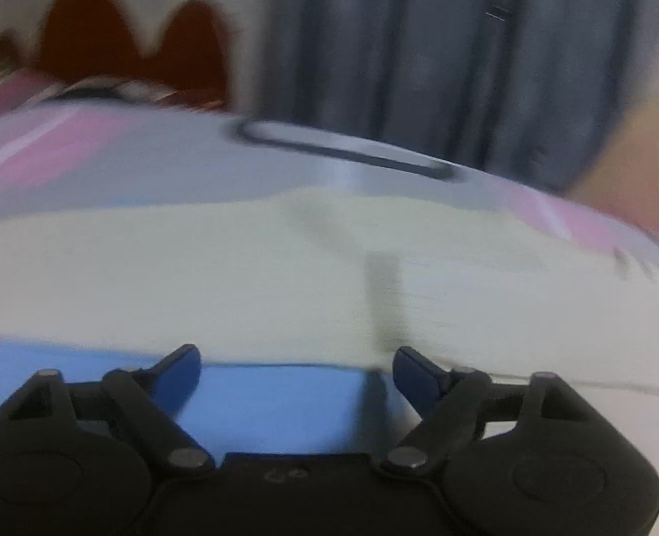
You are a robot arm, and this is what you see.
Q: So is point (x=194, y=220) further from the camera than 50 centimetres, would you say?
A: No.
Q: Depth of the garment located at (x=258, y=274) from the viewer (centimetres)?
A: It's 20.1 centimetres away.
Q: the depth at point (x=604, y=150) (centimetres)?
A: 99.8 centimetres from the camera.
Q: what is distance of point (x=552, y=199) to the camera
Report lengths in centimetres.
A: Approximately 38.2 centimetres.
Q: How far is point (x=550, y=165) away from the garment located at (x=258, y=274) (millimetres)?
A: About 1218 millimetres, straight-line.
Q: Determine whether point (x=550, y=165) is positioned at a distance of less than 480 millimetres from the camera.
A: No.
